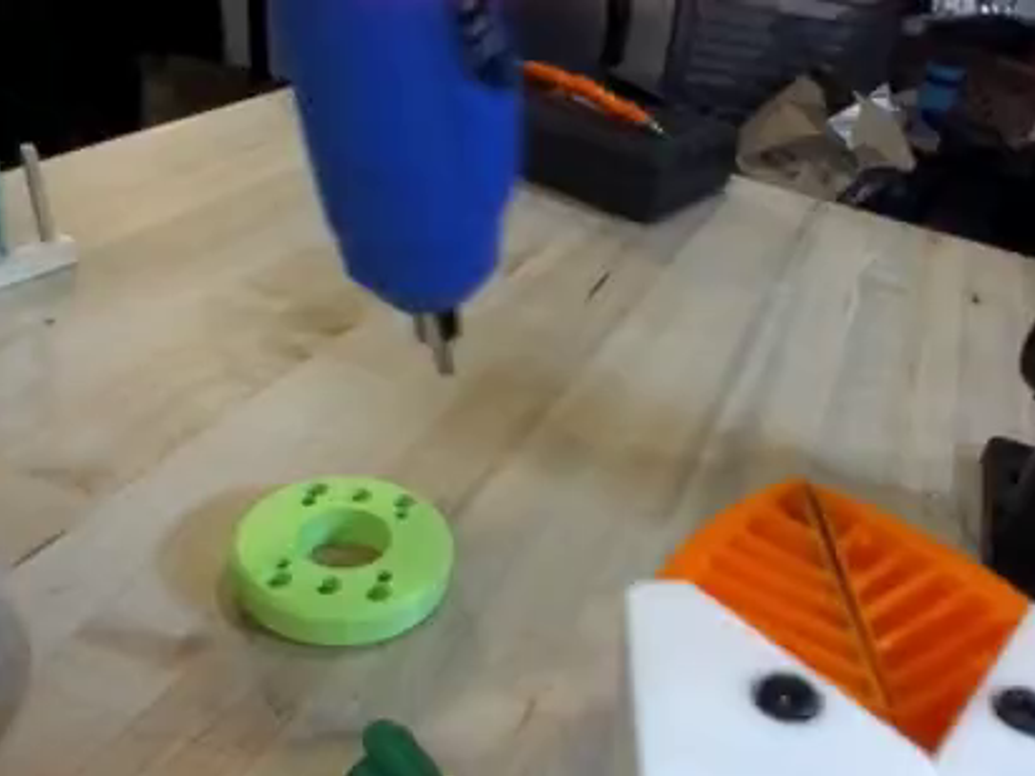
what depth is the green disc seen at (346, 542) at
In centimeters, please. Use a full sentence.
The green disc seen at (346, 542) is at a depth of 40.8 cm.
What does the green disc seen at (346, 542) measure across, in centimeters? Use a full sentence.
Measured across, the green disc seen at (346, 542) comes to 8.7 cm.
